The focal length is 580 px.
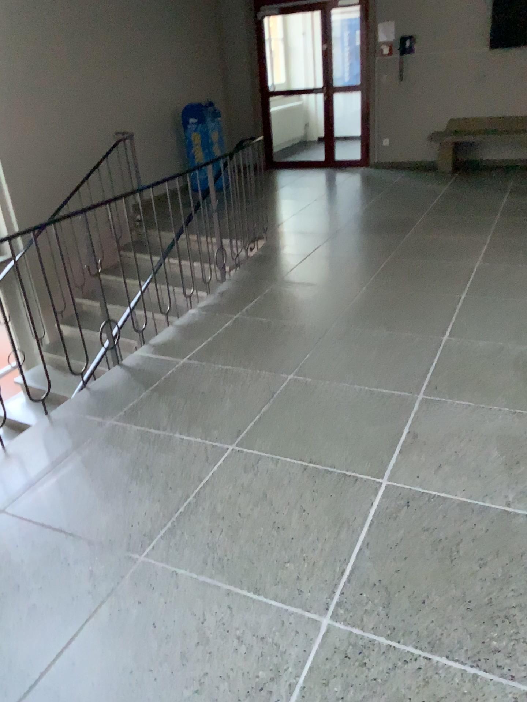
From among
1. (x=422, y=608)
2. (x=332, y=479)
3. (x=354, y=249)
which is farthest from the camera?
(x=354, y=249)

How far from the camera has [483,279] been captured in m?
4.08

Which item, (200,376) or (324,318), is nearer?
(200,376)

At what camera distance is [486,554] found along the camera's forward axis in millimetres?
1902

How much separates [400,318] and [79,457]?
82.1 inches

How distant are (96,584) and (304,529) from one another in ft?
2.40

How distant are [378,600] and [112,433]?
58.3 inches

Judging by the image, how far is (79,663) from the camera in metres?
1.68

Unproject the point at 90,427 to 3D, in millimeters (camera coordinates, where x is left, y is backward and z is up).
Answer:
(825, -2793, -406)

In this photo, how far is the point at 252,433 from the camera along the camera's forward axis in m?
2.65

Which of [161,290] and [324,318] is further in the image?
[161,290]

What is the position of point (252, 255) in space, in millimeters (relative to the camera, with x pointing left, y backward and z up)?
(82, -4898, 745)

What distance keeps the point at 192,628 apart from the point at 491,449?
1.38 m

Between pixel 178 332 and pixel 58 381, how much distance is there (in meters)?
0.93

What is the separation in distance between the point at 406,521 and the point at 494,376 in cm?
117

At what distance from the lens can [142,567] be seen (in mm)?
1978

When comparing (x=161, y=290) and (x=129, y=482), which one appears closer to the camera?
(x=129, y=482)

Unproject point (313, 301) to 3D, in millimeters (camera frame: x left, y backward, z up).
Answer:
(-347, -3986, 286)

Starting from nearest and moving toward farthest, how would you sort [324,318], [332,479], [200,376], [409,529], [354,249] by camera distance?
1. [409,529]
2. [332,479]
3. [200,376]
4. [324,318]
5. [354,249]

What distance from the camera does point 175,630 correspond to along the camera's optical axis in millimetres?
1746

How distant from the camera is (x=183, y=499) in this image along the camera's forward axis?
7.50 ft

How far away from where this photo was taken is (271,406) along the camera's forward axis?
284cm

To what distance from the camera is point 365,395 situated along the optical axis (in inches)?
113
